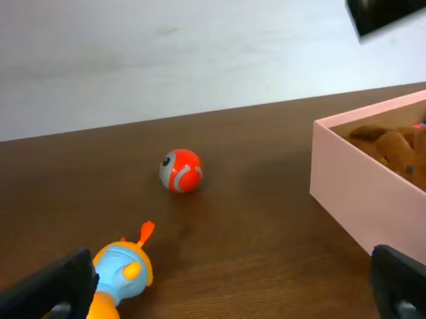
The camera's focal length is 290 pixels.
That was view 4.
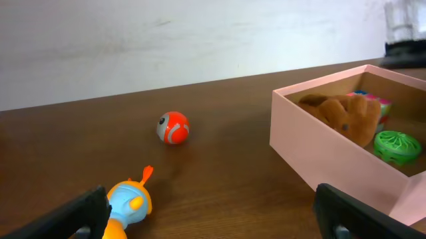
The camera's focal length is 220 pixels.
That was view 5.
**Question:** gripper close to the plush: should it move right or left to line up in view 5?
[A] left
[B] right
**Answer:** [B] right

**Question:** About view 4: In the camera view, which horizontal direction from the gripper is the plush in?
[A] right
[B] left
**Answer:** [A] right

